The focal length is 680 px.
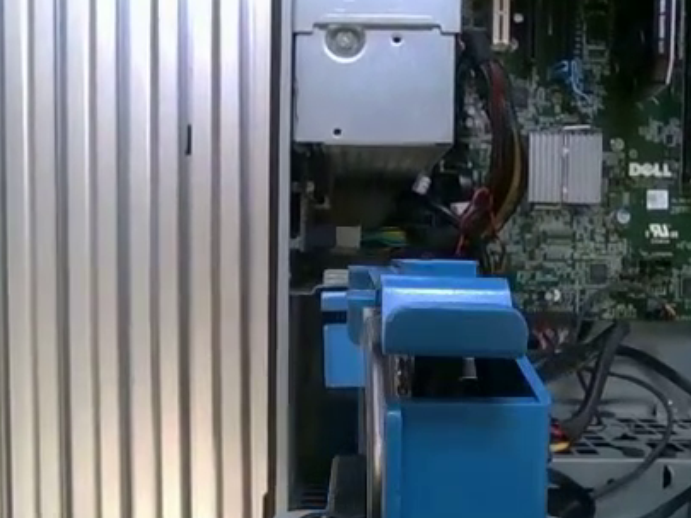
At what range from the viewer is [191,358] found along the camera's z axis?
1.403 feet

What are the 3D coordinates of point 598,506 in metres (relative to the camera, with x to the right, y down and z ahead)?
(0.127, 0.124, 0.333)

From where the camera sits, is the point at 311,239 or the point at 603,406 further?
the point at 603,406

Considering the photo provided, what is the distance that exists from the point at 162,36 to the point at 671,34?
11.62 inches

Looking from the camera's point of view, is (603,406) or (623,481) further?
(603,406)

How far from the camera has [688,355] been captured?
425 millimetres

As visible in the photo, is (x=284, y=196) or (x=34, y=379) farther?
(x=34, y=379)

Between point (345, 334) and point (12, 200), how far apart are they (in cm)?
26.6

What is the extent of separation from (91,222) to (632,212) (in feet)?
1.102

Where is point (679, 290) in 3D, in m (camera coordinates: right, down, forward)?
(0.206, 0.019, 0.412)

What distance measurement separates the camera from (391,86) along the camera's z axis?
0.265 meters

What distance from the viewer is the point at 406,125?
0.870ft

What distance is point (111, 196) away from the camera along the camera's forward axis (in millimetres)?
427

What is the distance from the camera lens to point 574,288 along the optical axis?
1.349 ft

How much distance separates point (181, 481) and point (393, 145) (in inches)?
10.76

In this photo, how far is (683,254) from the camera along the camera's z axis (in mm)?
412

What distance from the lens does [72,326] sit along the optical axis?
1.393 ft

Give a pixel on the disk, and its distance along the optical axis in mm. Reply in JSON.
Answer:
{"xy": [454, 491], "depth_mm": 93}
